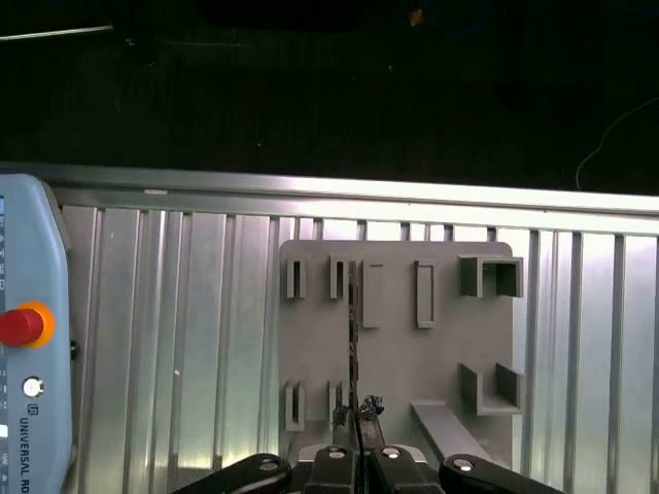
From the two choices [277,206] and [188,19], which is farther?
[188,19]

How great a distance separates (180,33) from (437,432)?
1.250 m

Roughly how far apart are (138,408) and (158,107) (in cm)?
100.6

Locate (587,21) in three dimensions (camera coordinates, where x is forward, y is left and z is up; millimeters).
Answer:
(1176, -756, 675)

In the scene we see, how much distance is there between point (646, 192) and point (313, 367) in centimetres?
128.0

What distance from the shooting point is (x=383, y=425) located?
0.358 meters

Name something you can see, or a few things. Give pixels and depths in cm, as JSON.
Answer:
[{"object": "ribbed aluminium table", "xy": [184, 340], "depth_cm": 36.5}, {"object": "pale blue teach pendant", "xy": [32, 258], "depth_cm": 32.3}, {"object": "grey fixture block", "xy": [431, 350], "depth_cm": 36.0}, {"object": "red stop button", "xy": [22, 325], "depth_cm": 30.3}]

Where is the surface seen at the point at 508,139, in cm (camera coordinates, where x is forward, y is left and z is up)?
(115.9, -51.5, 32.3)

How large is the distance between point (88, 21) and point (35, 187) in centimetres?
112.3

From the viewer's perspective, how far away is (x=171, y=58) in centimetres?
115.2

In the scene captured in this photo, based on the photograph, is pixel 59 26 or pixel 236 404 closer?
pixel 236 404

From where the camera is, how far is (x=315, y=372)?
359mm

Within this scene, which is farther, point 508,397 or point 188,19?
point 188,19

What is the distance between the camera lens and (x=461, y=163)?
1154 millimetres

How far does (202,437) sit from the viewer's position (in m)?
0.363

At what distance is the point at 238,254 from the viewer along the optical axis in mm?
367

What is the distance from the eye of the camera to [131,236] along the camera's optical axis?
36.6 cm

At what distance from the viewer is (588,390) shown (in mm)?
367
